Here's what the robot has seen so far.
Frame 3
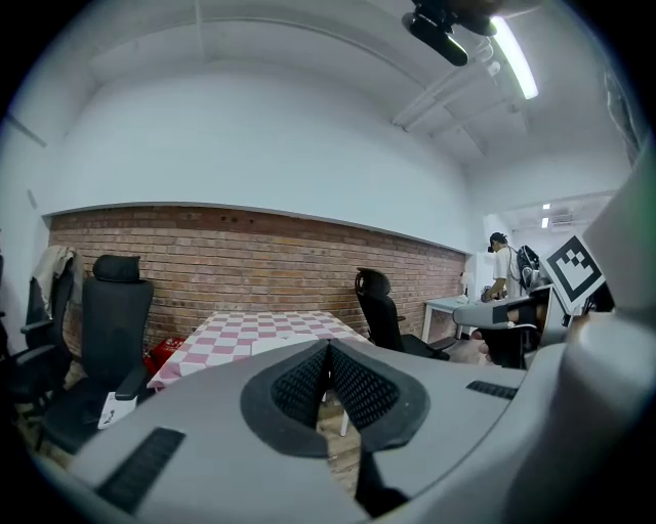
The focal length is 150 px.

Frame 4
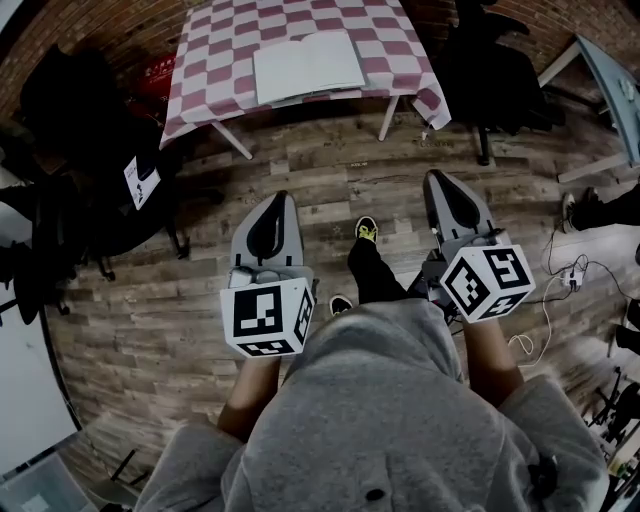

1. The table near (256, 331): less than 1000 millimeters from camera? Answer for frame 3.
Yep.
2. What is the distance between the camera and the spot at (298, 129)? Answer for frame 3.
Approximately 955 millimeters.
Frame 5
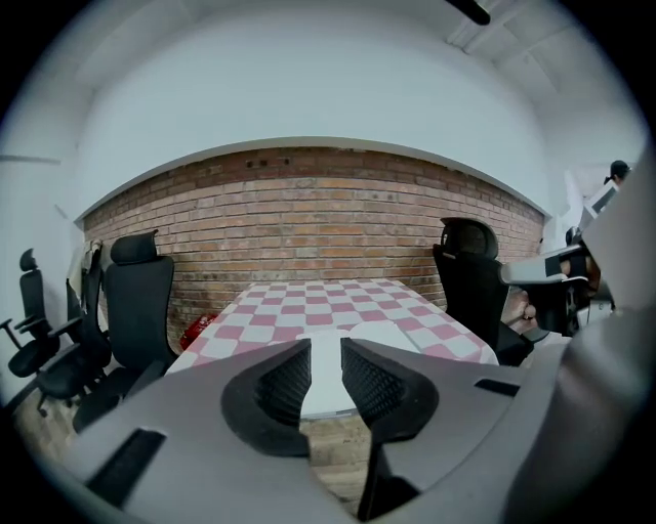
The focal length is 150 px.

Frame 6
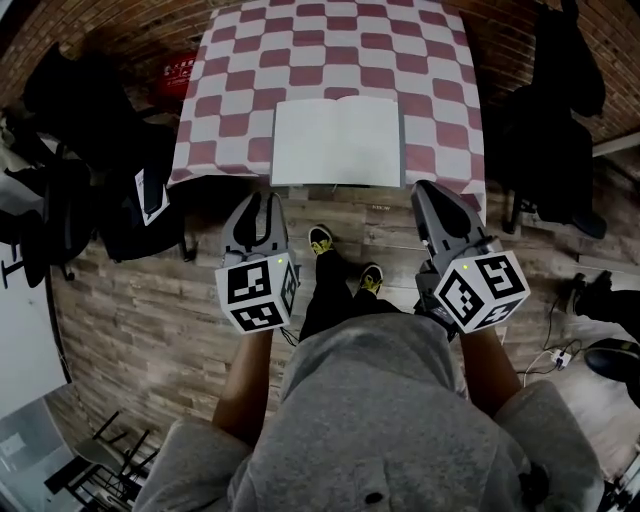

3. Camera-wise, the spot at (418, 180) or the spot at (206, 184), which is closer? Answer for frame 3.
The spot at (206, 184).
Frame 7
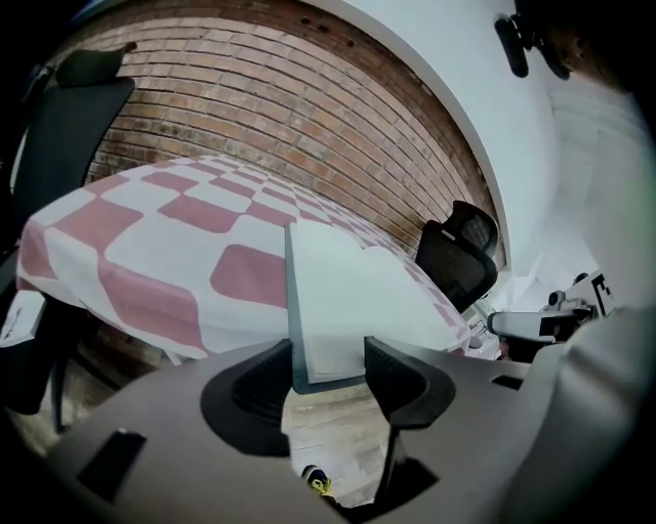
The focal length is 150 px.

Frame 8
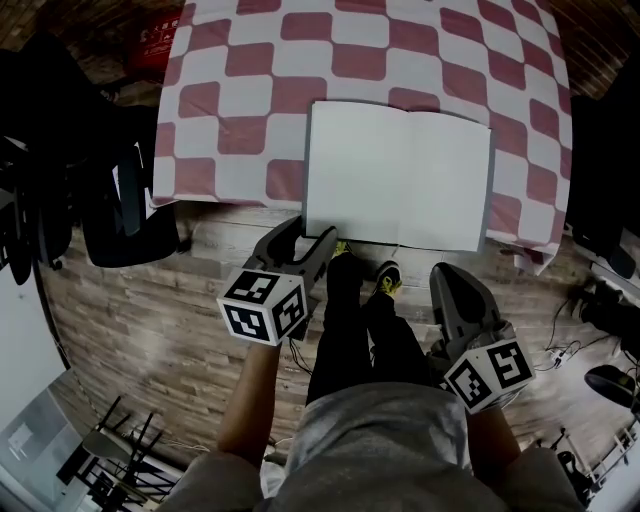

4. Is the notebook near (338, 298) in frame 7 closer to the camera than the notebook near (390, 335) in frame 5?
Yep.
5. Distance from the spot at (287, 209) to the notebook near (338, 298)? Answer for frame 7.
Approximately 224 millimeters.
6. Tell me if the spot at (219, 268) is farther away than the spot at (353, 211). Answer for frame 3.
Nope.
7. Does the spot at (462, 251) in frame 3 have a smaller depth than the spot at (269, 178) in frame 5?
Nope.
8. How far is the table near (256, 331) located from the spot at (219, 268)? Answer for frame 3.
Approximately 504 millimeters.
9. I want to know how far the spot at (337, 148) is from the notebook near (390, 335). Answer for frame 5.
Approximately 836 millimeters.
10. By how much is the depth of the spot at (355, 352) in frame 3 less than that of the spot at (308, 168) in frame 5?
602 millimeters.
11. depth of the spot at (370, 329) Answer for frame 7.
Approximately 119 millimeters.
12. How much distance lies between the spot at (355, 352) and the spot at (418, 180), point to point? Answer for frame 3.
Approximately 1946 millimeters.
